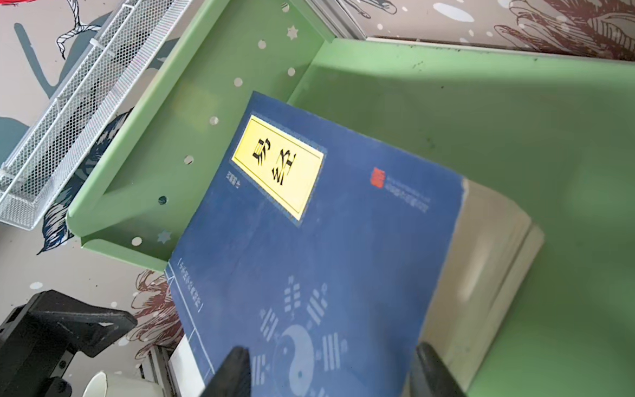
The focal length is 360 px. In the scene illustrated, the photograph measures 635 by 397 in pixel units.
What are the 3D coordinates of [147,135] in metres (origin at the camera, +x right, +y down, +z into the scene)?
(-0.104, -0.038, 0.226)

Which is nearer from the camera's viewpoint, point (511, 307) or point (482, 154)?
point (511, 307)

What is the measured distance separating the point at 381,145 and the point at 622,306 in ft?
0.271

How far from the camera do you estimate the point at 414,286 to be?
105 mm

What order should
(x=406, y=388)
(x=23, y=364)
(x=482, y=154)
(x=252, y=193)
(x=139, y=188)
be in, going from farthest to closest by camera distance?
(x=23, y=364) > (x=139, y=188) > (x=252, y=193) > (x=482, y=154) > (x=406, y=388)

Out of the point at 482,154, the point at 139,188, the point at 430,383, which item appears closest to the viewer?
the point at 430,383

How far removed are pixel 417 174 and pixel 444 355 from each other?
4.8cm

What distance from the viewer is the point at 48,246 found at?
62.5 cm

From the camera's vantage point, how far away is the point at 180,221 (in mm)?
262

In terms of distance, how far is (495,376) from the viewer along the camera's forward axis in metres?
0.122

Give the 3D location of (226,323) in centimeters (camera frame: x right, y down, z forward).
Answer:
(-4.3, 5.5, 18.5)

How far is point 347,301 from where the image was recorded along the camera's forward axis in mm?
126

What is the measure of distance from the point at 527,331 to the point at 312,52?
8.60 inches

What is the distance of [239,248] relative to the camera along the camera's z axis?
0.195 m

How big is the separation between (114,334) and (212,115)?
191mm

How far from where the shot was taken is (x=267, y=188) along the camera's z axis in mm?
190

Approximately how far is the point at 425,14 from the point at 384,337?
0.575 metres

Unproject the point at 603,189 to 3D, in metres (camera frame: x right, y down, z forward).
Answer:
(0.094, -0.003, 0.117)

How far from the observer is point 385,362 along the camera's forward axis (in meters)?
0.109

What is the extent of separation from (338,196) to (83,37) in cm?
58.3

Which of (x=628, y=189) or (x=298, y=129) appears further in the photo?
(x=298, y=129)

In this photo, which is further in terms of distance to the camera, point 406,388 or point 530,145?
point 530,145

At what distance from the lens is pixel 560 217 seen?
0.123m
